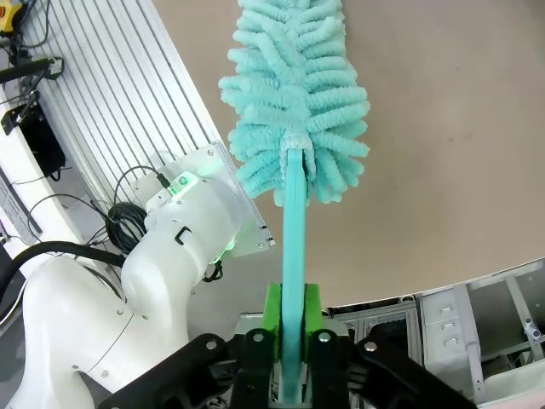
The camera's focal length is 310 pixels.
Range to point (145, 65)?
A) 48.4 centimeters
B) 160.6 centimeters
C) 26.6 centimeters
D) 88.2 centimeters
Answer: A
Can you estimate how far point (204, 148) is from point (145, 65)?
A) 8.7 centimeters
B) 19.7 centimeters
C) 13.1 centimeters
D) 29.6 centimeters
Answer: B
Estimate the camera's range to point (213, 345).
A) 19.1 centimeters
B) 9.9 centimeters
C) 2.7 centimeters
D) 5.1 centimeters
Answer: B
